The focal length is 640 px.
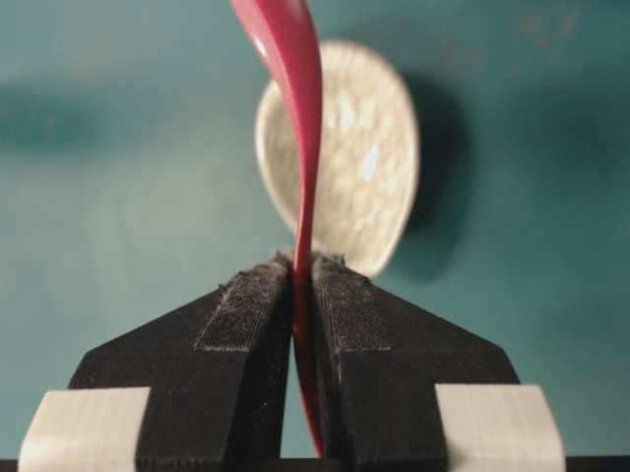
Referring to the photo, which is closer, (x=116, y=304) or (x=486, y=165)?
(x=486, y=165)

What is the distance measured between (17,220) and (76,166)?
0.148 feet

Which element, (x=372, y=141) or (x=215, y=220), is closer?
(x=372, y=141)

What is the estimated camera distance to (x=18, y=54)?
0.340 meters

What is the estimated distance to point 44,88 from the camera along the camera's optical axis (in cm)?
33.2

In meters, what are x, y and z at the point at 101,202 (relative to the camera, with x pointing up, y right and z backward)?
(0.021, -0.103, -0.314)

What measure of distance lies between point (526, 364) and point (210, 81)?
18.5 cm

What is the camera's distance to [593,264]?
0.234 m

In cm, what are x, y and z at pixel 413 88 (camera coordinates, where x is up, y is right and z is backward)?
(6.4, 4.2, -26.2)

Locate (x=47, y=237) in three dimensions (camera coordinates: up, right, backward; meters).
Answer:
(0.004, -0.133, -0.324)

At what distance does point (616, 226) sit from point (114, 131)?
22.8 centimetres

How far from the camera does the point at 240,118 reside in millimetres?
290

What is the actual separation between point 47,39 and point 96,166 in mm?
77

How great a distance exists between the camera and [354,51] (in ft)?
0.789

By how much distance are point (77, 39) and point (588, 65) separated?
243 millimetres

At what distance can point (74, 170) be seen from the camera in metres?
0.321

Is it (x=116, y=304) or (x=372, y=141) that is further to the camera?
(x=116, y=304)

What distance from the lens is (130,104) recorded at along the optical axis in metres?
0.312

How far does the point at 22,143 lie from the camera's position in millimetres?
334

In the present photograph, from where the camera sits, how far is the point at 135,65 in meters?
0.313

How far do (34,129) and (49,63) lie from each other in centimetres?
3.5
